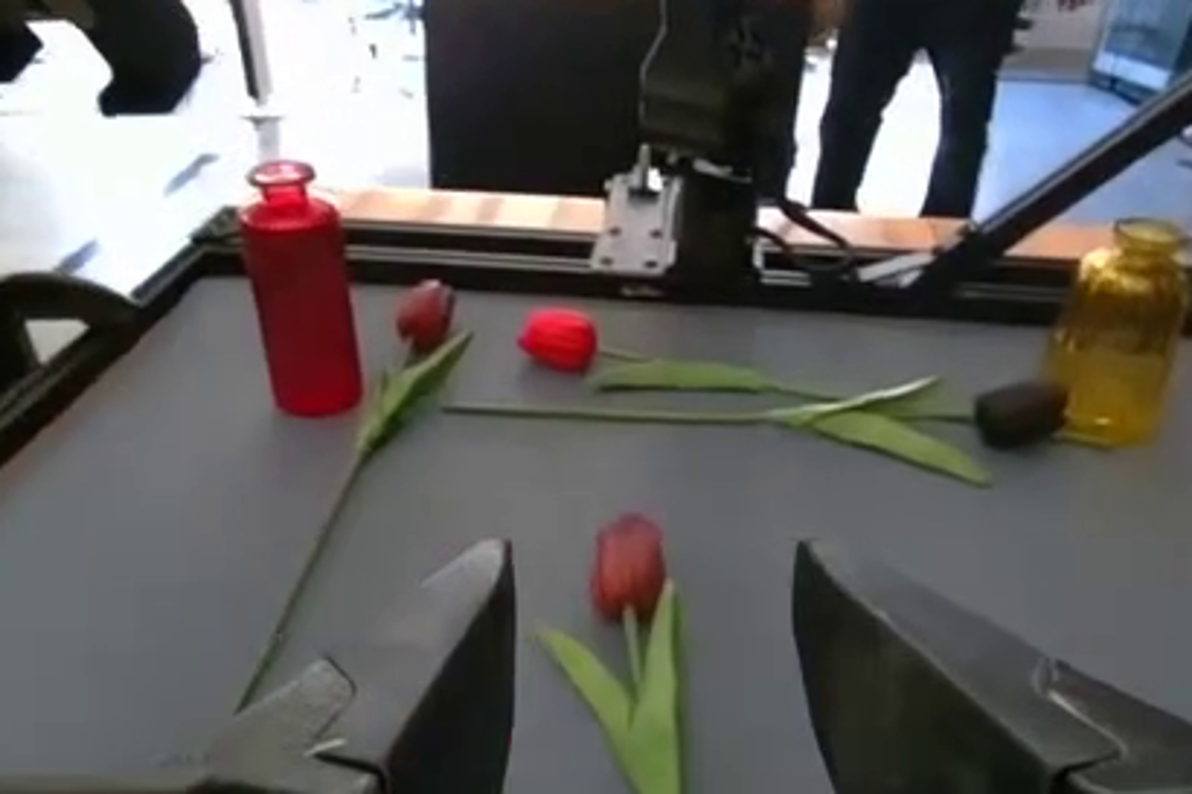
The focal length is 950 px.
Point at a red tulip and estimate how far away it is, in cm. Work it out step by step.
Pixel: (629, 565)
Endpoints: (627, 513), (627, 618)
Span in pixels = 618 − 513 = 105 px
True span ≈ 4.5 cm
Distance from the camera = focal length × true span / span in pixels = 950 × 4.5 / 105 = 40.7 cm
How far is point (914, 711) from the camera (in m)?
0.076
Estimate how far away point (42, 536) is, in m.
0.440
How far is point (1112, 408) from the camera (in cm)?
50.1
